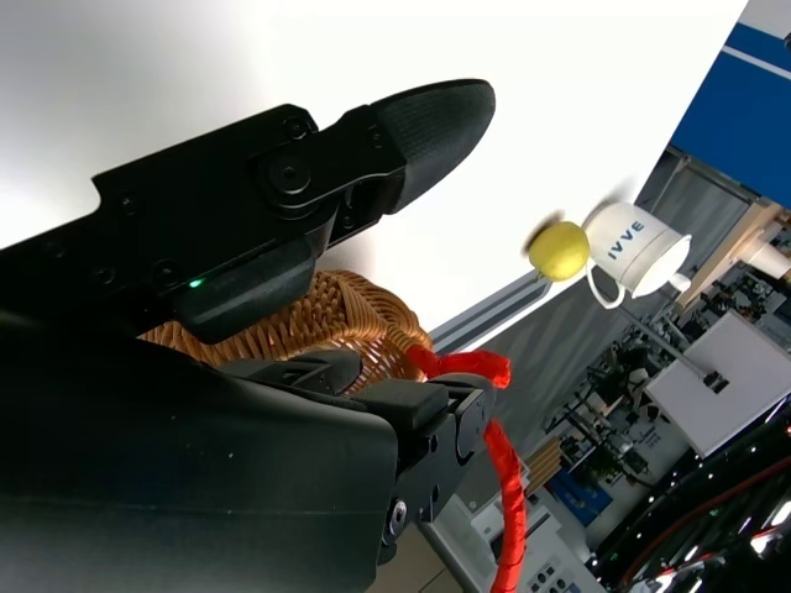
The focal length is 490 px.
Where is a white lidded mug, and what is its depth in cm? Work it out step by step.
Location: (632, 253)
Edges: (620, 203), (650, 292)
Size in the image = sqrt((650 - 620)^2 + (292 - 203)^2) = 94 px
Actual size: about 11.1 cm
Depth = focal length * actual size / size in the image = 490 * 11.1 / 94 = 57.9 cm
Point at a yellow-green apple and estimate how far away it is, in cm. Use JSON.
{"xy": [560, 248], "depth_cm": 51.4}
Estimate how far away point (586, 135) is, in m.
0.437
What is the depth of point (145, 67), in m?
0.189
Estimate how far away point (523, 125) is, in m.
0.366
